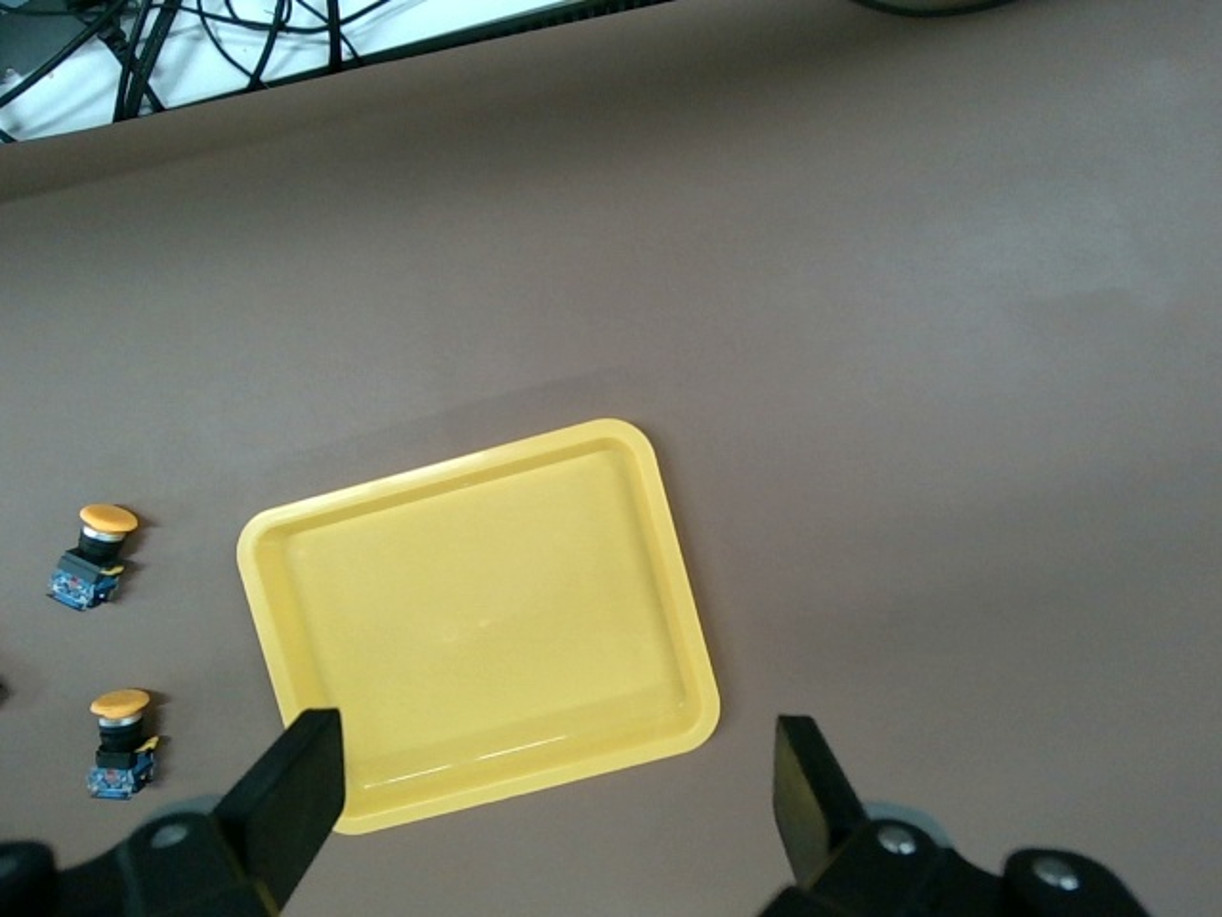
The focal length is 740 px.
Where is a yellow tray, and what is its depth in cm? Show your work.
Position in the image: (676, 574)
Edge pixels: (274, 685), (687, 573)
Size in pixels = sqrt((687 - 274)^2 + (685 - 573)^2) = 428 px
Real size ≈ 33.4 cm
Depth = focal length * real size / size in pixels = 740 * 33.4 / 428 = 57.7 cm
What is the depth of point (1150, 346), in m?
0.577
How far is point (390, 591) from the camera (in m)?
0.597
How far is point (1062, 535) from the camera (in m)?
0.583
